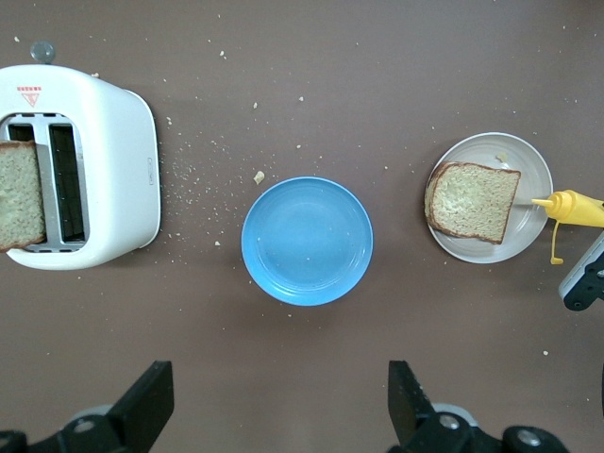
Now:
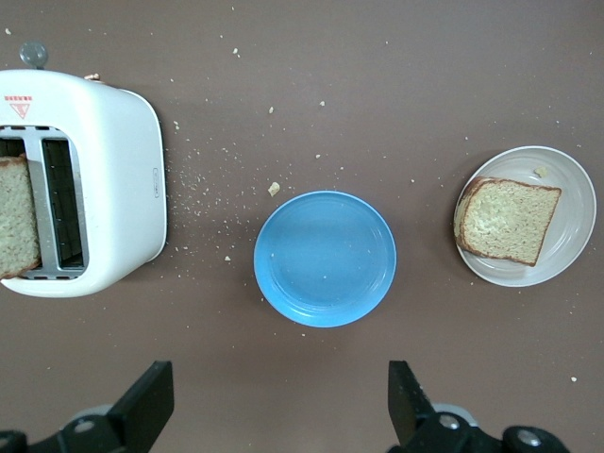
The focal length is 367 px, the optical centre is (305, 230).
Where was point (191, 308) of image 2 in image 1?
[183, 292]
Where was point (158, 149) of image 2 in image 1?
[152, 141]
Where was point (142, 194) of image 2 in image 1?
[137, 179]
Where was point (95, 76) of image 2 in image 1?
[96, 75]
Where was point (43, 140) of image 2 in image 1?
[50, 126]
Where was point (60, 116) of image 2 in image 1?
[66, 104]
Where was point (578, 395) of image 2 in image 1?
[551, 369]
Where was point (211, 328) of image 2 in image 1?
[203, 311]
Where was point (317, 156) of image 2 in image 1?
[298, 146]
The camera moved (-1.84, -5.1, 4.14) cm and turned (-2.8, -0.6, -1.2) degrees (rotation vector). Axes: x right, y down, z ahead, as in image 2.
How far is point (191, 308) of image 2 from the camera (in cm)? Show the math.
In image 1: (183, 292)
Lens distortion: small
Corrected for the turn = (183, 292) rotated by (2.8, 0.6, 1.2) degrees = (187, 271)
Shift in y = 271 - 308 = -37 px
Pixels from centre = 271 - 230 = 41 px
Depth = (focal length * move down - pixels from centre * move ahead) / shift = (367 * (-5.1) - 41 * 4.14) / (-37) = (-1871.7 - 169.74) / (-37) = -2041.44 / (-37) = 55.2 cm
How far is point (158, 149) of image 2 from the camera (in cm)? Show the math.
In image 1: (152, 141)
Lens distortion: small
Corrected for the turn = (152, 141) rotated by (2.8, 0.6, 1.2) degrees = (157, 119)
Shift in y = 119 - 149 = -30 px
Pixels from centre = 119 - 230 = -111 px
Depth = (focal length * move down - pixels from centre * move ahead) / shift = (367 * (-5.1) - (-111) * 4.14) / (-30) = (-1871.7 - (-459.54)) / (-30) = -1412.16 / (-30) = 47.1 cm
